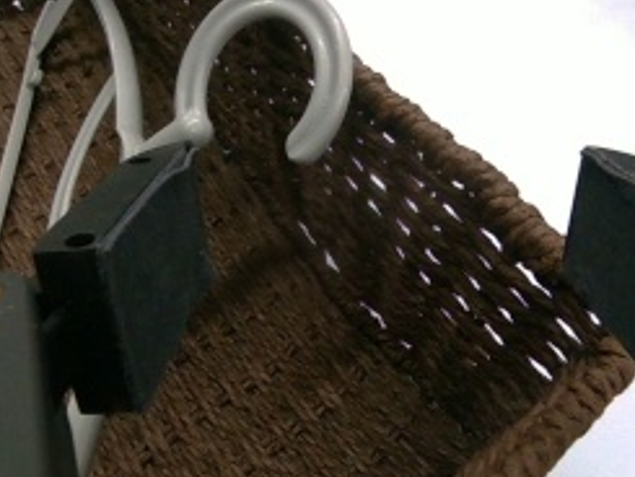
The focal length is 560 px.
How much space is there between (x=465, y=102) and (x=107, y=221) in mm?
283

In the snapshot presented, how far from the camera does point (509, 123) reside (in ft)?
1.053

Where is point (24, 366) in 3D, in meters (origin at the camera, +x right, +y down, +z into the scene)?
(-0.032, 0.014, 0.064)

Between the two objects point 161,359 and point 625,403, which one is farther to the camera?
point 625,403

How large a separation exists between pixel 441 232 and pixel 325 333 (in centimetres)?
9.3

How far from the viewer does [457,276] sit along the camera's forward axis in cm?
17.0

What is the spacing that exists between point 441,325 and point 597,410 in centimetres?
8.7

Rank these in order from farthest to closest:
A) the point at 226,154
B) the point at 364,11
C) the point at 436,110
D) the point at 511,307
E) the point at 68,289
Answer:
the point at 364,11 > the point at 436,110 > the point at 226,154 > the point at 511,307 > the point at 68,289

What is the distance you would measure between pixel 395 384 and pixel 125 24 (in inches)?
9.72

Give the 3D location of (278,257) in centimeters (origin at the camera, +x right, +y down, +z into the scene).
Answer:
(-1.7, 0.9, 26.1)

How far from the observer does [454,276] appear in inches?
6.72

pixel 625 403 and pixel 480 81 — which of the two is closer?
pixel 625 403

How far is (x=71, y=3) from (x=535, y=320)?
0.328 metres

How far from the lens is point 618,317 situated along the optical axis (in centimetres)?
9.3

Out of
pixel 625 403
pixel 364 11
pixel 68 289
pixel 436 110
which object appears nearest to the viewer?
pixel 68 289

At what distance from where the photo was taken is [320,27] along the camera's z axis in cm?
16.0

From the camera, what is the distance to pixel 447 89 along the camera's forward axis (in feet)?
1.097

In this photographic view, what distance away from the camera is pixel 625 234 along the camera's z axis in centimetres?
9.1

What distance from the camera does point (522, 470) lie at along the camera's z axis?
101mm

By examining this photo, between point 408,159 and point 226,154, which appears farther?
point 226,154

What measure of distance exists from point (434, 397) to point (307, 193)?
9.9 centimetres

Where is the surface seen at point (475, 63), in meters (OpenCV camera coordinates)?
(0.101, -0.111, 0.350)

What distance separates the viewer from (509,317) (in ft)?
0.516
